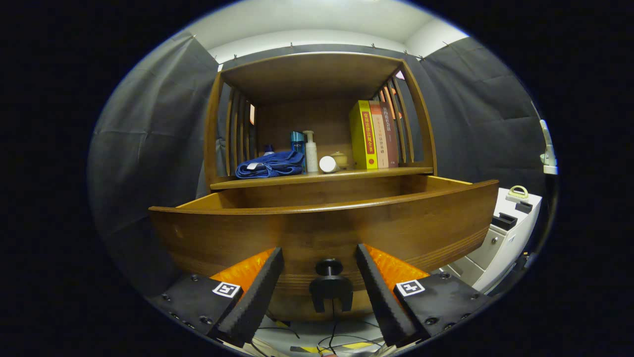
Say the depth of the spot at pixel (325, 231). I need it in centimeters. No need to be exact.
14 centimeters.
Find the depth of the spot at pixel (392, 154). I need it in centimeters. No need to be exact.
50 centimeters.
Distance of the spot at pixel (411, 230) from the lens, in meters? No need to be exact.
0.15 meters.
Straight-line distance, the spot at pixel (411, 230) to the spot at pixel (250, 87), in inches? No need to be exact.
24 inches.
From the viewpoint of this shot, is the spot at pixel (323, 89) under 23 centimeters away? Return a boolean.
False
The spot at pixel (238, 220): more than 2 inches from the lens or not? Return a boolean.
True
